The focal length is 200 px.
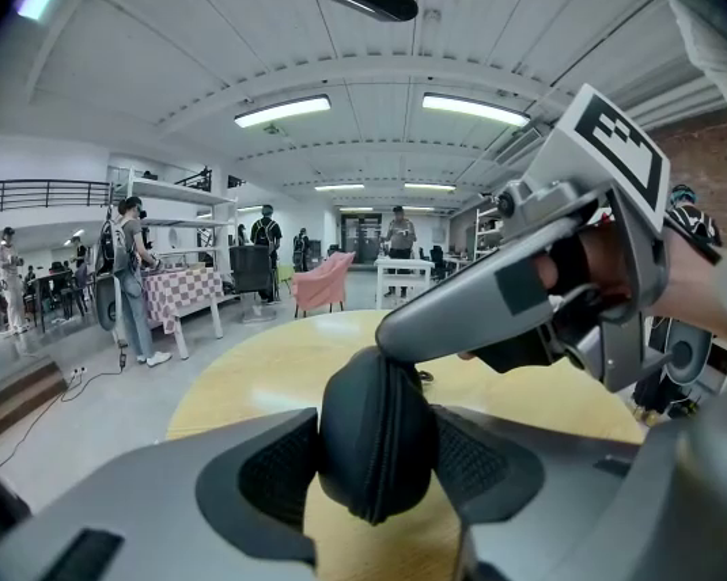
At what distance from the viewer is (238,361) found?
0.271m

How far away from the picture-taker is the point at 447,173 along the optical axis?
443.5 centimetres

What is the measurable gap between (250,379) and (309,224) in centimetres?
567.5

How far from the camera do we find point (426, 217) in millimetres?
5442

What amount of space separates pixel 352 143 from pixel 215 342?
383.3 cm

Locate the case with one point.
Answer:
(377, 425)

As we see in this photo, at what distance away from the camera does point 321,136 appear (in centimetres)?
313.7

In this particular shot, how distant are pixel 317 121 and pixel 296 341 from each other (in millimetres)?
3581

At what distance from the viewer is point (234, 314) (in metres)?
2.883

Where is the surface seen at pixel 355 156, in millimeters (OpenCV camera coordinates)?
(-189, -2773, 3916)

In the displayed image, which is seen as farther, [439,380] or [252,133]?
[252,133]

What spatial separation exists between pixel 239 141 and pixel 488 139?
13.754ft

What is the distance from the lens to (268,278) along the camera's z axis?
2.637 metres

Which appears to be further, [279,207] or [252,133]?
[279,207]

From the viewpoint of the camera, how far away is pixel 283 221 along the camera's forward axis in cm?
550.0

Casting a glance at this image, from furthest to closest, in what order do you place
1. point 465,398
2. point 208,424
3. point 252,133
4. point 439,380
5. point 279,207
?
1. point 279,207
2. point 252,133
3. point 439,380
4. point 465,398
5. point 208,424

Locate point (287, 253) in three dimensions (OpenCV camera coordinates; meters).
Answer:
(-2.126, -1.063, 5.613)

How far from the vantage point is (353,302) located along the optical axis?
366.8cm
